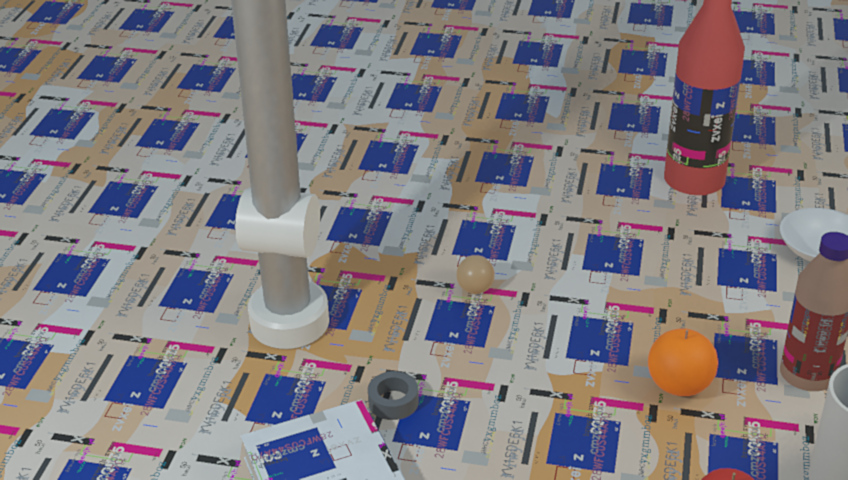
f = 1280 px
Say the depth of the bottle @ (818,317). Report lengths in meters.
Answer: By my estimate, the bottle @ (818,317) is 1.24m from the camera.
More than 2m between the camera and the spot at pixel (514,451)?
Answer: no
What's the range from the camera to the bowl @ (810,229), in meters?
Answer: Looking through the camera, the bowl @ (810,229) is about 1.50m away.
